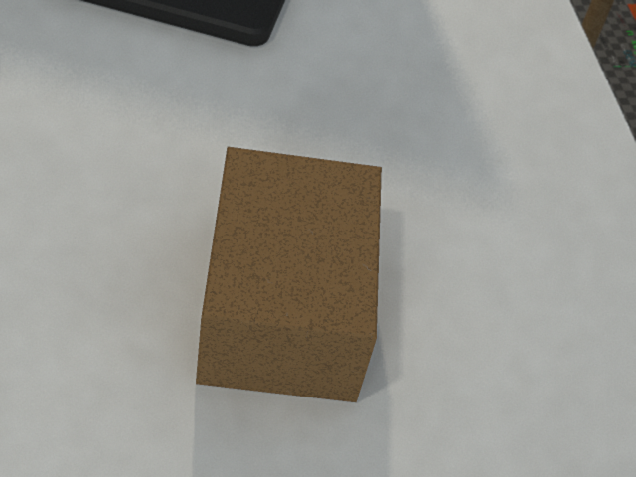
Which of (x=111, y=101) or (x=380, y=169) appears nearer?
(x=380, y=169)

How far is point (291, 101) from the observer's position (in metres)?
0.54

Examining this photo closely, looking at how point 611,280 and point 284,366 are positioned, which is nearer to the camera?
point 284,366

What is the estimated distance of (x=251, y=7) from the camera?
22.28 inches

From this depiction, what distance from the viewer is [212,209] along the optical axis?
1.624 feet

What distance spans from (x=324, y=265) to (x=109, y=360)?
96 mm

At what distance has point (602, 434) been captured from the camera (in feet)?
1.47

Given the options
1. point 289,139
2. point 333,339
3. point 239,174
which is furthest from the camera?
point 289,139

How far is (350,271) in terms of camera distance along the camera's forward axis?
0.42 metres

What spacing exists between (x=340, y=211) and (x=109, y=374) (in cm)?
11.3

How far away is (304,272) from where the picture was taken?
418 millimetres

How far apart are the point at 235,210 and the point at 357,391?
3.41 inches

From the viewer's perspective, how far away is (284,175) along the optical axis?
0.45 m

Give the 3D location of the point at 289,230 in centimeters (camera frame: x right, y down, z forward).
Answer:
(-1.1, -0.3, 43.0)

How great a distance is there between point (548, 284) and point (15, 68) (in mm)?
275

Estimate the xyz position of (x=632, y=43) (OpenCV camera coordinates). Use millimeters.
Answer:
(541, -336, 1881)

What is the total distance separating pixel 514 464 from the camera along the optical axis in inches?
17.11
